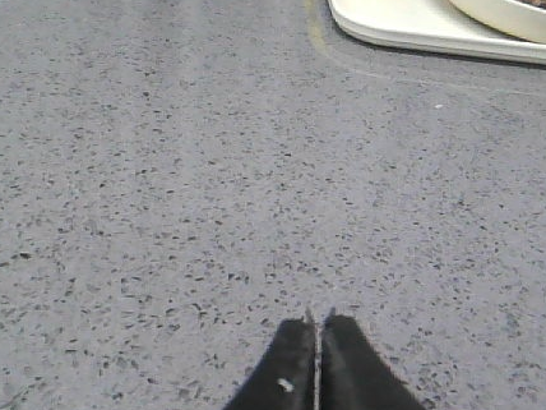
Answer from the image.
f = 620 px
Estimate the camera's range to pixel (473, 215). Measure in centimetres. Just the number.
24.4
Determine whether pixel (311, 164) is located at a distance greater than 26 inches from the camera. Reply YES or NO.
NO
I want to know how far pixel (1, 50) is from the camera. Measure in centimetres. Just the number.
31.9
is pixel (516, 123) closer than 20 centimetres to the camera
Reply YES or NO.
NO
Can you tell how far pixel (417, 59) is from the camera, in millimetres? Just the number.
384
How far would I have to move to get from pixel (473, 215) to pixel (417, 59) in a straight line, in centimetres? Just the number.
16.9
